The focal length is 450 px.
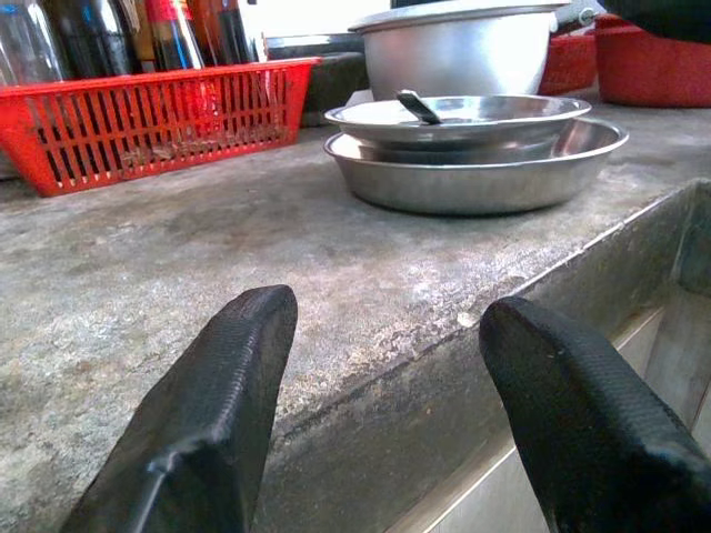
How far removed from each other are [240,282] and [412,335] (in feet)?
0.28

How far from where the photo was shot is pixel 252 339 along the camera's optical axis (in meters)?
0.08

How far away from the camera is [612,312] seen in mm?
253

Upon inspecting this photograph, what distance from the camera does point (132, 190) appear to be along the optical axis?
1.204 ft

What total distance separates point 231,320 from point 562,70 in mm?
762

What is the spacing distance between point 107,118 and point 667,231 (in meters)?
0.41

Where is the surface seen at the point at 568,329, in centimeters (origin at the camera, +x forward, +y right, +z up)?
(7.8, 3.6, -1.1)

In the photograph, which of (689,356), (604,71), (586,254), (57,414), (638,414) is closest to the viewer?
(638,414)

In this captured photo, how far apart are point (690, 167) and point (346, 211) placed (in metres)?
0.24

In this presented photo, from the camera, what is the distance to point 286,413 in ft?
0.41

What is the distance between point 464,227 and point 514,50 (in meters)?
0.30

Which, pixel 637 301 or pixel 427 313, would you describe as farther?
pixel 637 301

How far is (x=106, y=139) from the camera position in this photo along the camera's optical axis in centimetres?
37.0

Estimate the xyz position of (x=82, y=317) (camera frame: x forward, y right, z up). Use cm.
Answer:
(18.2, -11.1, -2.0)

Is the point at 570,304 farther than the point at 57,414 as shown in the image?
Yes

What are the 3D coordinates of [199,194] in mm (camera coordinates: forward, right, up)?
(338, -119, 53)

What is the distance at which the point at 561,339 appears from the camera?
0.08 meters

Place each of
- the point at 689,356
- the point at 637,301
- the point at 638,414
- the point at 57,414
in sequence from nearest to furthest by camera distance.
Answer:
the point at 638,414, the point at 57,414, the point at 637,301, the point at 689,356

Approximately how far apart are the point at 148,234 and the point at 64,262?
4.5cm

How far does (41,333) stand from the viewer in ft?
0.56

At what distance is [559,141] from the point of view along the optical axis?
0.30 m

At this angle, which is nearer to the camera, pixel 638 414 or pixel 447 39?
pixel 638 414

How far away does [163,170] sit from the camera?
41.4 cm
